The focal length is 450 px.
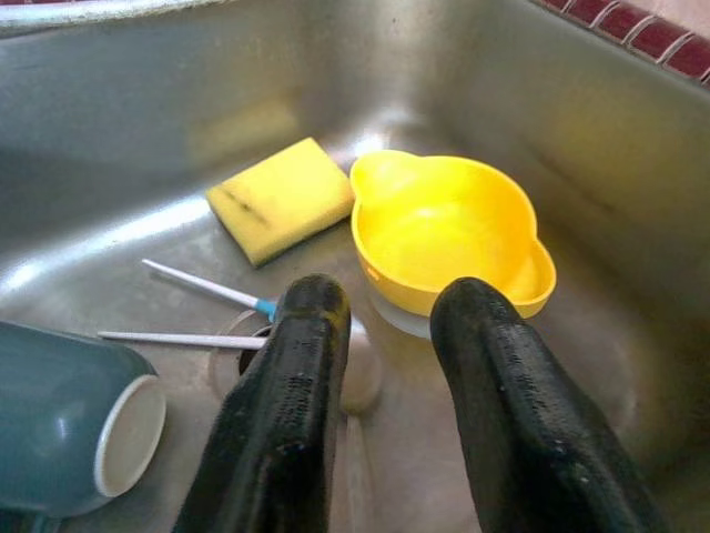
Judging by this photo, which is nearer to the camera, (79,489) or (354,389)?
(79,489)

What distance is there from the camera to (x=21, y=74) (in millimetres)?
221

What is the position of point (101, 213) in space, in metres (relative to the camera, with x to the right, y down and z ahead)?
(-0.166, -0.031, 0.287)

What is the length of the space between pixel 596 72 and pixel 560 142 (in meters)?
0.044

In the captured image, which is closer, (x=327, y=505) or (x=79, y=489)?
(x=327, y=505)

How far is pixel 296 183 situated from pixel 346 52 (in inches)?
3.67

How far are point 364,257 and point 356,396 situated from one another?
0.262 feet

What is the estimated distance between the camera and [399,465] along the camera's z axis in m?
0.232

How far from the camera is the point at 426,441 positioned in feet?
0.782

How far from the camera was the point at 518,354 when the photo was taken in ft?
0.228

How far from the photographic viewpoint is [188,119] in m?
0.280

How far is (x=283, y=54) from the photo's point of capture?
11.01 inches

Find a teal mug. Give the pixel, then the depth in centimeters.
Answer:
(67, 418), 18.1 centimeters

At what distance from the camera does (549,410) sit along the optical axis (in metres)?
0.060

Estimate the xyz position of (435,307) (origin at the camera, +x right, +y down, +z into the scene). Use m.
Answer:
(0.018, 0.010, 0.103)

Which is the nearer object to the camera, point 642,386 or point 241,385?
point 241,385

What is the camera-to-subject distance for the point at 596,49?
0.727 ft

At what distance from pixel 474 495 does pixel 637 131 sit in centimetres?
21.3
